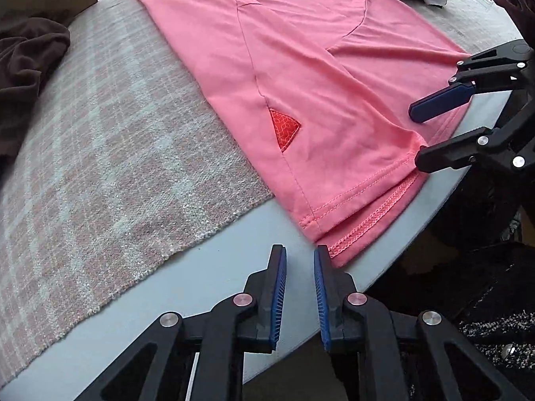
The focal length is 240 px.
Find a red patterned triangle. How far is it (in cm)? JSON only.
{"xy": [285, 127], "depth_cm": 15.4}
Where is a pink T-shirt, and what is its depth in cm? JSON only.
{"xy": [312, 63], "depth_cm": 17.7}
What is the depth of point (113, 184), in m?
0.127
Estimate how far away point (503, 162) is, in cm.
8.7
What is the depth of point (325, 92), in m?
0.169
